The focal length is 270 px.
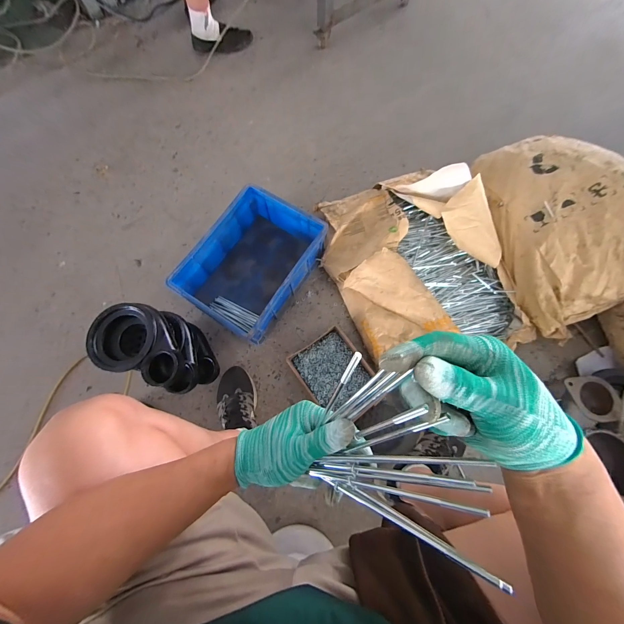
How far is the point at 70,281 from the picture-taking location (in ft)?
2.869

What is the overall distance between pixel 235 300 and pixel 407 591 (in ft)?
2.467

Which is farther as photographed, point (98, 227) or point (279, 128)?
point (279, 128)

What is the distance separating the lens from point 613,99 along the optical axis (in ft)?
3.295

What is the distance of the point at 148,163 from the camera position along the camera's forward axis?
99.2 centimetres

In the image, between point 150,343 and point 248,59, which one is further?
point 248,59

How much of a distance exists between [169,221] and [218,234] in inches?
10.79

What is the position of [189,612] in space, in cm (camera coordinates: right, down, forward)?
(-13.2, 32.5, 29.1)

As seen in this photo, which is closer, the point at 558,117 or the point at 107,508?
the point at 107,508

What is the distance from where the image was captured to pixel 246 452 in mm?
278

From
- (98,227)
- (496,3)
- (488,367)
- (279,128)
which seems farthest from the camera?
(496,3)

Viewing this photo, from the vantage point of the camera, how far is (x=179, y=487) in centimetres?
26.1

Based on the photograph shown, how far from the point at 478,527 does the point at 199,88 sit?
150.8 cm

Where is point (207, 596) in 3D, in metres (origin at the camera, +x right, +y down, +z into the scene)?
(-0.120, 0.328, 0.309)

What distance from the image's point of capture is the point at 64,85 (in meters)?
1.066

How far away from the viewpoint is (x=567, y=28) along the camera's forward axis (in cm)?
113.1

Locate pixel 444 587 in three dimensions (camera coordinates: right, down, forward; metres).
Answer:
(0.158, 0.327, 0.318)

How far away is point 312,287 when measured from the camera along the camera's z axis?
871mm

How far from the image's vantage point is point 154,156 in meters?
0.992

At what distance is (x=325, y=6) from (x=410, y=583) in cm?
166.8

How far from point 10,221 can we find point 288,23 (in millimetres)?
1391

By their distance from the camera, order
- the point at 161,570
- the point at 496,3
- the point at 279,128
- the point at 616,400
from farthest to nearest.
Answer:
the point at 496,3
the point at 279,128
the point at 616,400
the point at 161,570

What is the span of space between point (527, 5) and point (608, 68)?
46.1 centimetres
